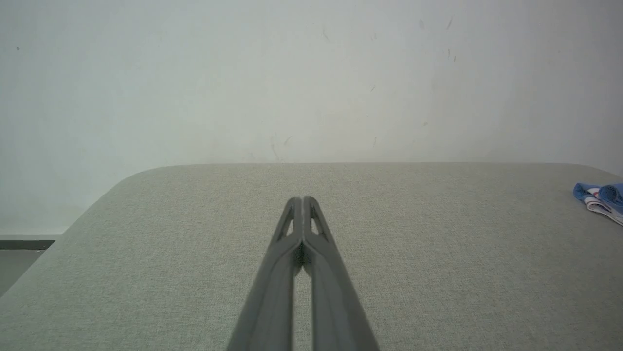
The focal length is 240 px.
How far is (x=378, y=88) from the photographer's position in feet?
1.860

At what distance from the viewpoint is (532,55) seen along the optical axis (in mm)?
543

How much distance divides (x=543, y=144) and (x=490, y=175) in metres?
0.433

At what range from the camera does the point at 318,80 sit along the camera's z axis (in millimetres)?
549

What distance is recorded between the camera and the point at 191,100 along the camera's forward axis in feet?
1.829

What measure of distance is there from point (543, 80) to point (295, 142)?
64.8 cm

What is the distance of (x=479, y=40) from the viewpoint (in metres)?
0.522

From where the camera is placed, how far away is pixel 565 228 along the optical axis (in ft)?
0.974

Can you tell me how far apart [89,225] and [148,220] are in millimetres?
92

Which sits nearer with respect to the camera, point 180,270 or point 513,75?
point 180,270

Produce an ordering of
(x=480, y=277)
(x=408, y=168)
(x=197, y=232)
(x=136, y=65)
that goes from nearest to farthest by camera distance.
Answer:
(x=480, y=277) → (x=197, y=232) → (x=408, y=168) → (x=136, y=65)

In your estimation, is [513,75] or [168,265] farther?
[513,75]

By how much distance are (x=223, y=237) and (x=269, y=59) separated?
0.399 metres

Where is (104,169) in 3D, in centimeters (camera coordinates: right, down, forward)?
(-55.9, 0.2, 63.9)

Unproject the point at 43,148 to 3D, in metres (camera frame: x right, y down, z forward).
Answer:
(-0.700, -0.055, 0.596)

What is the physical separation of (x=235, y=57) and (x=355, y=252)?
0.469 meters

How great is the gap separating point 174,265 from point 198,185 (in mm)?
178

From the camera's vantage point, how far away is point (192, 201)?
1.183 ft

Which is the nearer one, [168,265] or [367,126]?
[168,265]

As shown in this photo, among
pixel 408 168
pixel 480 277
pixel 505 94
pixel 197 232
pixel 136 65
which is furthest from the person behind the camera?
pixel 505 94

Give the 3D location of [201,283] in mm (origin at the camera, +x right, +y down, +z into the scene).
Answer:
(-106, 113, 233)

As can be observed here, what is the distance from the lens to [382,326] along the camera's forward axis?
19.9 centimetres

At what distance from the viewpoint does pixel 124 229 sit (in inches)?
12.26
